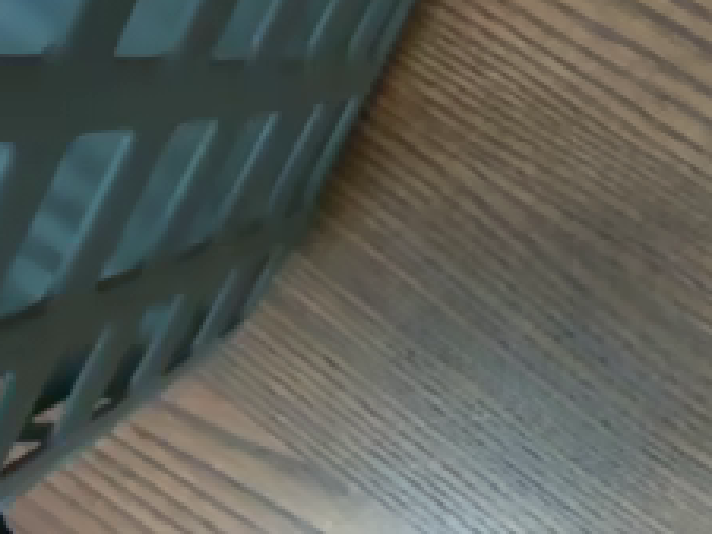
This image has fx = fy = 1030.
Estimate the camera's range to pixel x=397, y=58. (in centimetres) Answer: approx. 26.3 cm
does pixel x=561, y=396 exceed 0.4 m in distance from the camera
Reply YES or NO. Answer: NO
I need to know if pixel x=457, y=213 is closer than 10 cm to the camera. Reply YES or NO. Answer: NO
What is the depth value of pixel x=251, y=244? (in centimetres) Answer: approx. 21.4 cm
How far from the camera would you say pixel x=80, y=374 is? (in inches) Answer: approx. 6.7 in
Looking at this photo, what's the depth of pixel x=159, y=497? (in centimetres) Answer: approx. 30.7 cm
